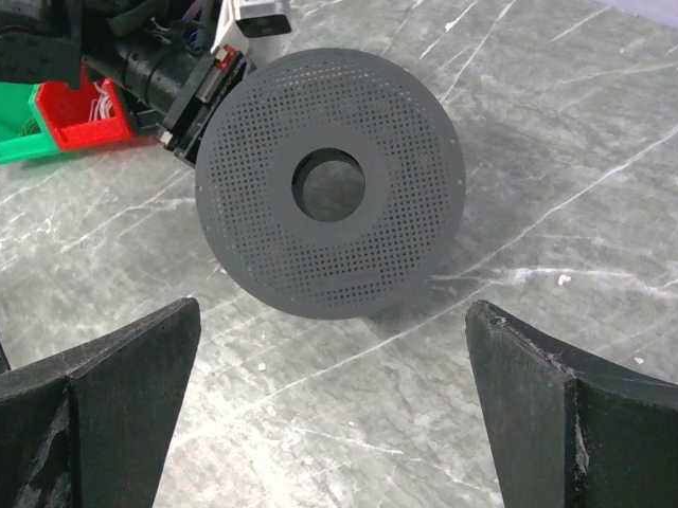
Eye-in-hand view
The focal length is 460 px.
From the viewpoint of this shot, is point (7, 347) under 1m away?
yes
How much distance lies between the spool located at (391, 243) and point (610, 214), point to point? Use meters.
roughly 0.185m
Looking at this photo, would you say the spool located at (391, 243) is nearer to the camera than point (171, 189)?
yes
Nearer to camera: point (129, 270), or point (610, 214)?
Point (610, 214) is nearer.
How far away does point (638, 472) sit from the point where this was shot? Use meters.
About 0.060m from the camera.
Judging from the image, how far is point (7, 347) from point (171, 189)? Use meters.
0.264m
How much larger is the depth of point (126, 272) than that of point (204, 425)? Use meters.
Estimated 0.105m.
